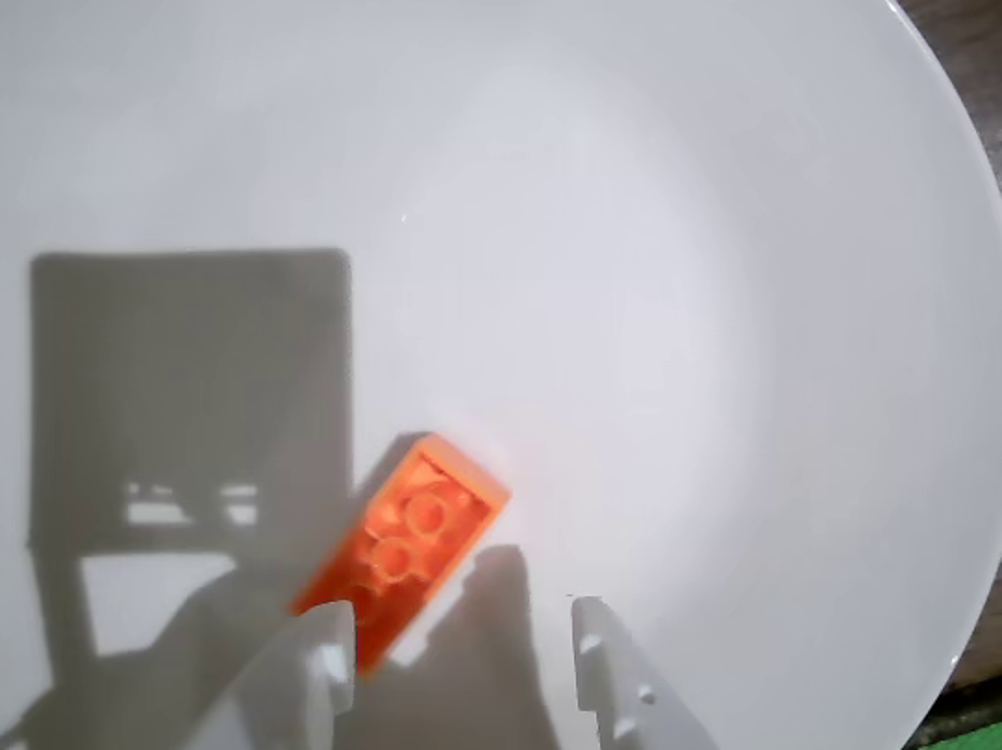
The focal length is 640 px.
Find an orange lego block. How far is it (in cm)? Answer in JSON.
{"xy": [404, 545], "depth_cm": 11.5}
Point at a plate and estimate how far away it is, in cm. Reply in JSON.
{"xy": [726, 184], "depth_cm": 12.0}
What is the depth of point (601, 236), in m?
0.126
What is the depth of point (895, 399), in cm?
10.6
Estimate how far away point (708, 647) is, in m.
0.110
